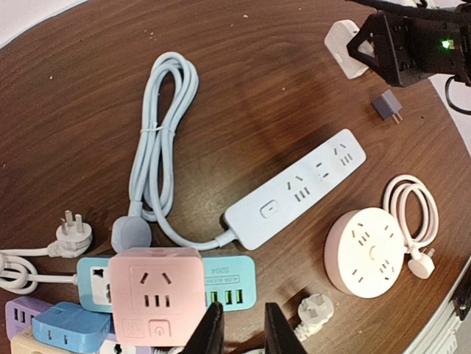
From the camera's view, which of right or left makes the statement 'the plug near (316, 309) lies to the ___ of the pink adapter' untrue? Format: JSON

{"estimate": "left"}

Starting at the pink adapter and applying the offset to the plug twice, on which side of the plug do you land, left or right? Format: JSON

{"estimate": "right"}

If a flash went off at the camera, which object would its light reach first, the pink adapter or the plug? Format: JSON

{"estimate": "the pink adapter"}

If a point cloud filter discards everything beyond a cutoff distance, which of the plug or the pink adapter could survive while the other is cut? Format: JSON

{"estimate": "the pink adapter"}

